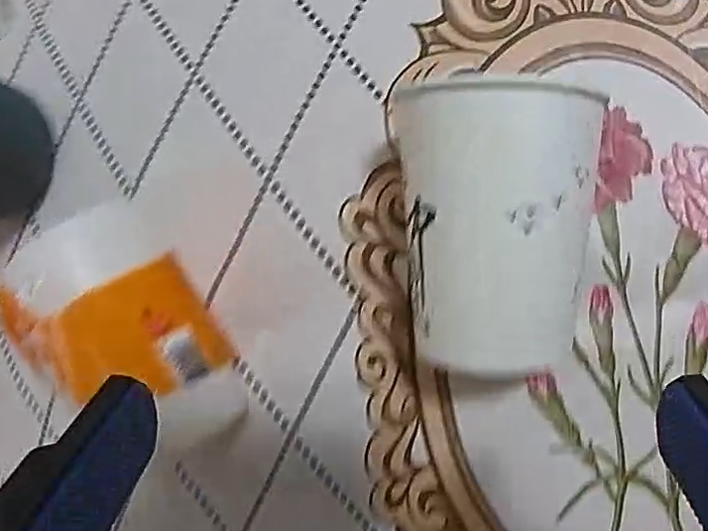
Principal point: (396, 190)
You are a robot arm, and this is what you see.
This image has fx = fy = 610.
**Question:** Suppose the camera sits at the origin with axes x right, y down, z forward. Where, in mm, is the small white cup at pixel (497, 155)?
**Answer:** [30, -14, 194]

